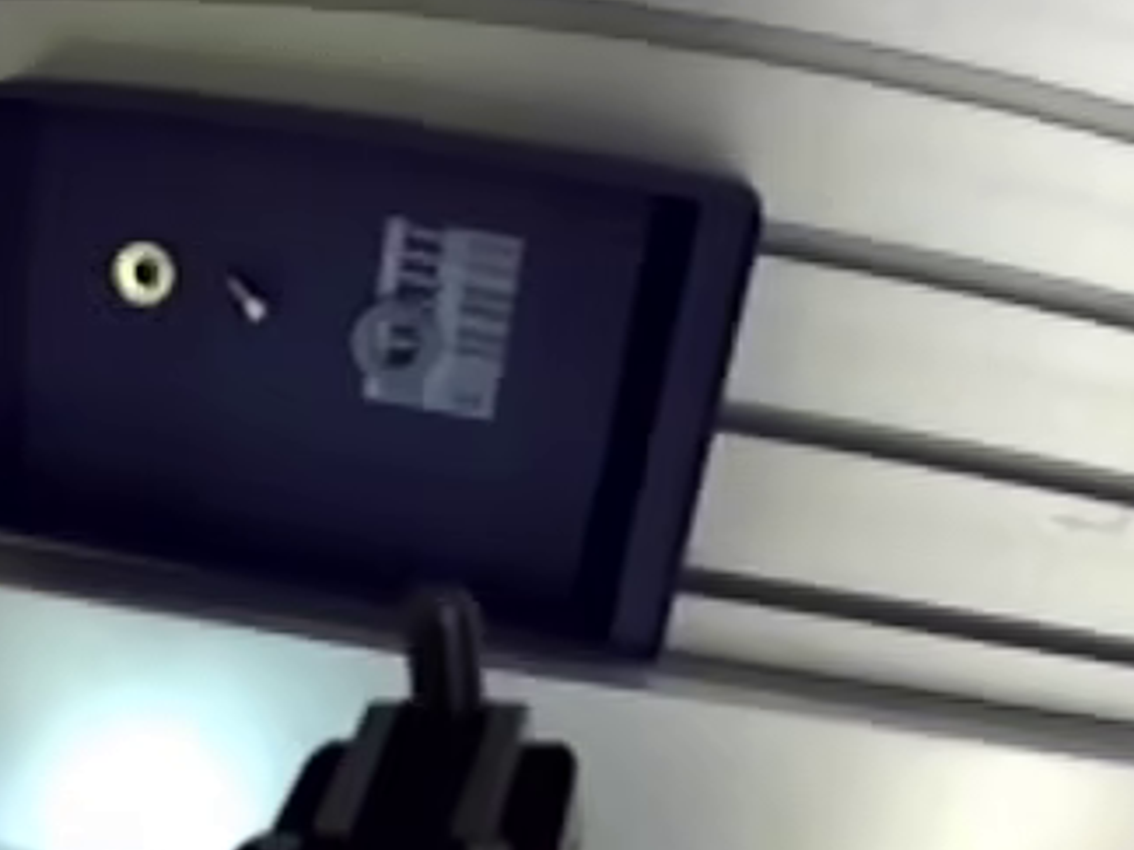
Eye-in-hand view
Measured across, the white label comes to 3.7 cm.
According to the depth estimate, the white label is 34.0 cm from the camera.
